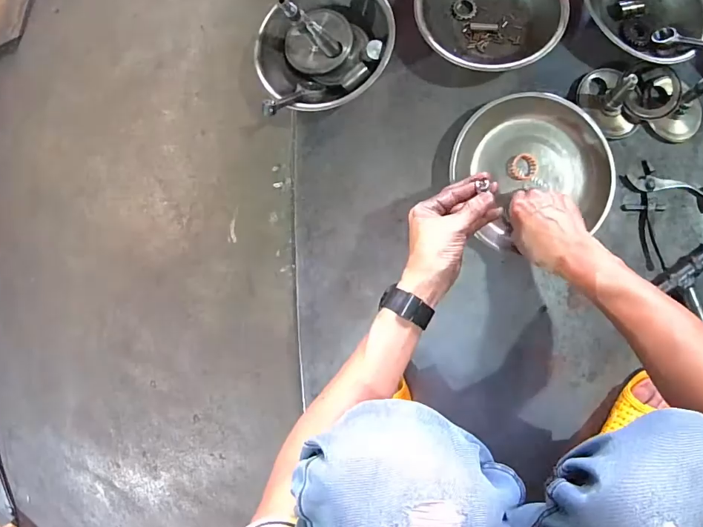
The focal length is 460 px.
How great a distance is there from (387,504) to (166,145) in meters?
0.649

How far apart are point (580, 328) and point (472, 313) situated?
0.146 metres

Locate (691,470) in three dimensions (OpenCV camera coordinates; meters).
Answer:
(0.173, 0.116, 0.171)

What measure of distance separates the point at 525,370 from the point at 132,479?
0.743 meters

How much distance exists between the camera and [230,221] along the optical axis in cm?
65.7

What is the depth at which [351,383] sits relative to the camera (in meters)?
0.402

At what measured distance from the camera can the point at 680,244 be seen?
492 millimetres

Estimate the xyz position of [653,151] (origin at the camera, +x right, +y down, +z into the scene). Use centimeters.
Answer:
(39.8, -14.0, 49.3)

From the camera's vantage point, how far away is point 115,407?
2.426 feet

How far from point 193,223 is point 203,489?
1.521 ft

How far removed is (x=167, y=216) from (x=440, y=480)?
618 mm

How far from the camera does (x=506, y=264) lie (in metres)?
0.553

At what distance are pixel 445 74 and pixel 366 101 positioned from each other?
114mm

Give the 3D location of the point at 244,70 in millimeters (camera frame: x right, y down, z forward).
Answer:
(-168, -288, 637)

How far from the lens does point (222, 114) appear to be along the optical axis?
64.8 centimetres

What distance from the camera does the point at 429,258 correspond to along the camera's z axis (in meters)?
0.429

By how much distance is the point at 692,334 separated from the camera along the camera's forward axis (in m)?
0.293

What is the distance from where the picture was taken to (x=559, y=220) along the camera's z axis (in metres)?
0.448
